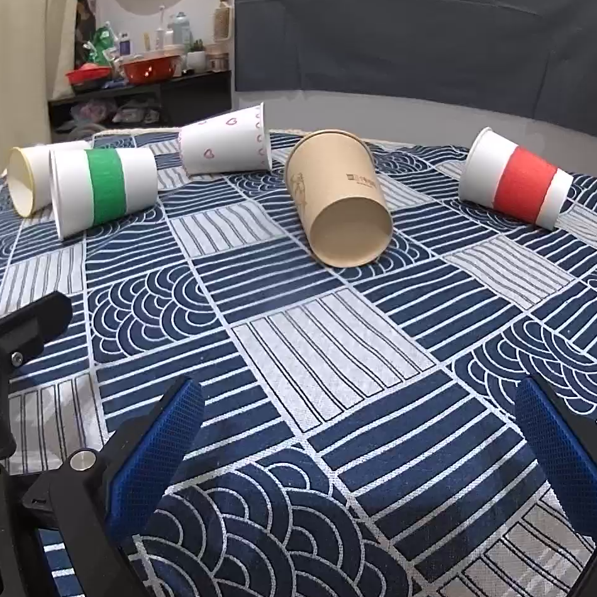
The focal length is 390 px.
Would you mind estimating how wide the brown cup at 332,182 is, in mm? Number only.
51
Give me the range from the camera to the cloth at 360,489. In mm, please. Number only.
118
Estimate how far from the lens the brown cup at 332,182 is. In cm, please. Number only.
22.1
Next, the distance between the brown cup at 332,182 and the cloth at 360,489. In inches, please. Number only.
6.5
